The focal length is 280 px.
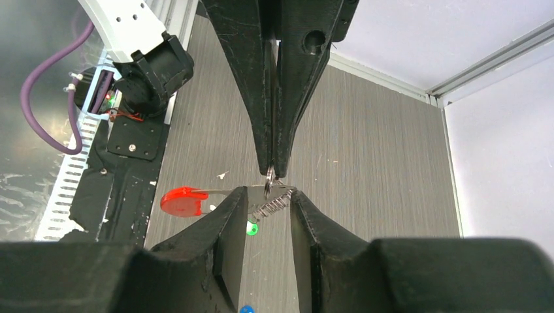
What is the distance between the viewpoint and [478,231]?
68.0cm

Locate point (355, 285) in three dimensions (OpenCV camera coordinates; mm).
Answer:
(13, 20, 44)

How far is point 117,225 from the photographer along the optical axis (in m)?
0.399

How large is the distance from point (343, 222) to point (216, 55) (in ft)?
1.353

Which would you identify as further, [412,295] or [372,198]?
[372,198]

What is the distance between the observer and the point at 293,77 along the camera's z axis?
115mm

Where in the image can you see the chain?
(273, 207)

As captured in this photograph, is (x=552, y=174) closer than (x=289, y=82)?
No

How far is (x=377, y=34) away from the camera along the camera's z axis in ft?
2.242

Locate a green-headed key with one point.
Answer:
[250,228]

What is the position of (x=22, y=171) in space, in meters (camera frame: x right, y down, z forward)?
(-0.334, 0.015, 0.371)

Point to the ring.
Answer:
[270, 173]

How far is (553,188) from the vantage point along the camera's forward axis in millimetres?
571

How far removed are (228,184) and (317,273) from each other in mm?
432

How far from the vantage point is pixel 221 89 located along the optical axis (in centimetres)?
53.3

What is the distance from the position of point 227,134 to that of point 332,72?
0.318 meters

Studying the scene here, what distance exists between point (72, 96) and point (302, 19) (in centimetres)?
45.0

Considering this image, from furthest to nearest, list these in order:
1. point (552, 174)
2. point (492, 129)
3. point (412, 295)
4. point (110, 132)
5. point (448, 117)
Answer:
1. point (448, 117)
2. point (492, 129)
3. point (552, 174)
4. point (110, 132)
5. point (412, 295)

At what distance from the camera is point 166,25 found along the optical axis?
0.526 meters

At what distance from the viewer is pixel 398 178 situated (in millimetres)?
656
